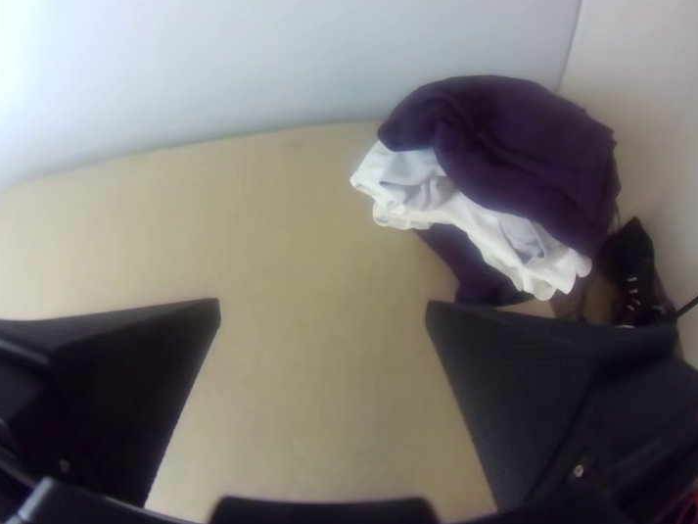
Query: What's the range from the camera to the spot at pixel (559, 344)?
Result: 0.054m
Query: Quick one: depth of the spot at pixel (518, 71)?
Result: 0.559m
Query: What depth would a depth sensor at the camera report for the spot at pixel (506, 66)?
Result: 0.548m
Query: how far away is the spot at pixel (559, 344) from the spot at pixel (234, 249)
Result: 0.411m
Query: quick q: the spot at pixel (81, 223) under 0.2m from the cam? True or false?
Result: False
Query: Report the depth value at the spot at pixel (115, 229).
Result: 0.441m
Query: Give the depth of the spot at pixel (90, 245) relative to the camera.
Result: 0.426m
